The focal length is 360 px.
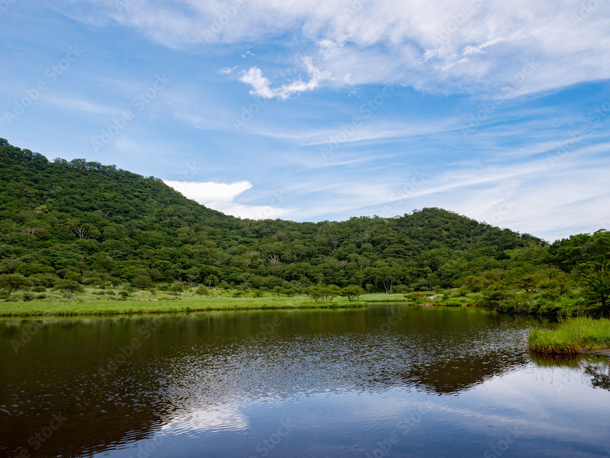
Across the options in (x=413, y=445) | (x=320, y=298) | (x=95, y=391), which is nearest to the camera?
(x=413, y=445)

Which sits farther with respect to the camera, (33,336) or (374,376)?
(33,336)

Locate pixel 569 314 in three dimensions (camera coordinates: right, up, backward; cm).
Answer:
(1925, -626, -2616)

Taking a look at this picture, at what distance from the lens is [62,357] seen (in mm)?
18682

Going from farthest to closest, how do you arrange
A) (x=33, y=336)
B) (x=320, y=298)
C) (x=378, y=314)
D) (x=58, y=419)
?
(x=320, y=298)
(x=378, y=314)
(x=33, y=336)
(x=58, y=419)

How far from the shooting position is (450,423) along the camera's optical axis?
972 centimetres

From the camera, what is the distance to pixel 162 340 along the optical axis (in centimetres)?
2447

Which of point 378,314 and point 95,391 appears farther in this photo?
point 378,314

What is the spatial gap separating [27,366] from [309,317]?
2797 cm

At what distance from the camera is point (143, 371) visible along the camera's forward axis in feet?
52.5

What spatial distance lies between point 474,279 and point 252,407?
205ft

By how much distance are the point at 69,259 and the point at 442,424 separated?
75079mm

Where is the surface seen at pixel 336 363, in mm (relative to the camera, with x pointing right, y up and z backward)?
(1512, -6401, -17285)

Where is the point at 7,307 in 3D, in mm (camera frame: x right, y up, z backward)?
(-31528, -8307, -39182)

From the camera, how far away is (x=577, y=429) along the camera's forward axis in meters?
9.02

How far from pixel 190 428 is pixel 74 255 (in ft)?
244

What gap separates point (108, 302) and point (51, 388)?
37.1 meters

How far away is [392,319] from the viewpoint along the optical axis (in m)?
36.4

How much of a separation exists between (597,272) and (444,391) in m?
29.7

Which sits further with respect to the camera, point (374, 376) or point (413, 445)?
point (374, 376)

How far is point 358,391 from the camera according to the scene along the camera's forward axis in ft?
42.5

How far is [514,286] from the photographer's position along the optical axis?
4910cm

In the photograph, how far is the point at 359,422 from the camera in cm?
999
